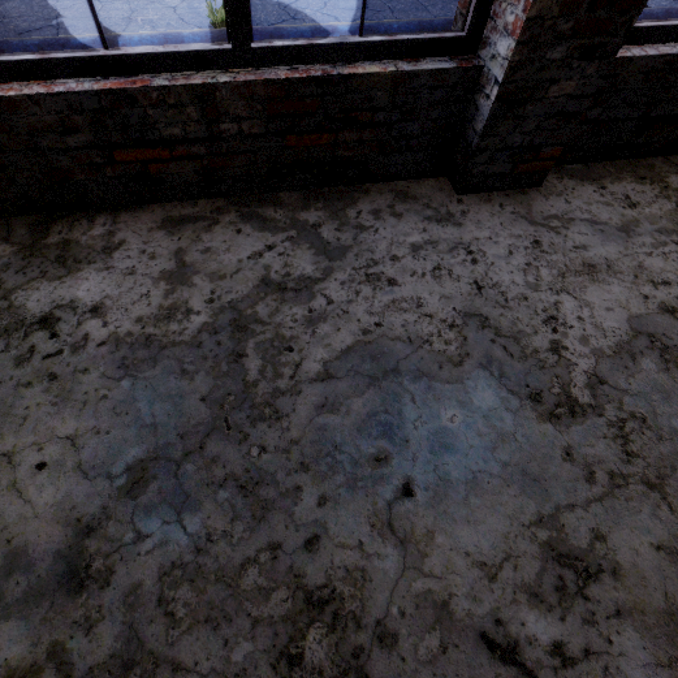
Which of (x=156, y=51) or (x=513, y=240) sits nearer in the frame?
(x=156, y=51)

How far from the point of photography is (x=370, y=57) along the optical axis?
89.4 inches

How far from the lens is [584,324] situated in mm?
2313

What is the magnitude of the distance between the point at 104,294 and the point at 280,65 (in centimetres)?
154

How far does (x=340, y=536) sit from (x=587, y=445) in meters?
1.18

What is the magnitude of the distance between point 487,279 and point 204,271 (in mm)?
1599

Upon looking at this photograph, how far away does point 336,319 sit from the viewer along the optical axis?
219 centimetres

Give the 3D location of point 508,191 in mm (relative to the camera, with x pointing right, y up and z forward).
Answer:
(1120, 984, 2883)

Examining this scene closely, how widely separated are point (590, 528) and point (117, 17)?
29.7ft

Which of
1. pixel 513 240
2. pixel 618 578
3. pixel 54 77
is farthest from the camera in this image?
pixel 513 240

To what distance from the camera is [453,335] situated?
220cm

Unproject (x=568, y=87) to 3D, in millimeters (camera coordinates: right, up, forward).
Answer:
(1228, 1358, 2355)

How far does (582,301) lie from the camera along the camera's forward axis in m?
2.40

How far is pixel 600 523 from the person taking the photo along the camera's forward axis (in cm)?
176

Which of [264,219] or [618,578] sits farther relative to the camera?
[264,219]

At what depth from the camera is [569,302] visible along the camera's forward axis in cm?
239

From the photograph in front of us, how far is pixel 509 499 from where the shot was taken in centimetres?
177

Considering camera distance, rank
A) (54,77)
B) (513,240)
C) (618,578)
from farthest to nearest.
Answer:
(513,240) > (54,77) > (618,578)

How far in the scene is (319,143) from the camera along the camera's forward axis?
249 cm

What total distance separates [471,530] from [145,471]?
4.42 ft

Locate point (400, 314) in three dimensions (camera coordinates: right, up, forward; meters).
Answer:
(0.32, 0.13, 2.25)

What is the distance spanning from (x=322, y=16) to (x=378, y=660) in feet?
28.5

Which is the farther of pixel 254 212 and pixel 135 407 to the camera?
pixel 254 212
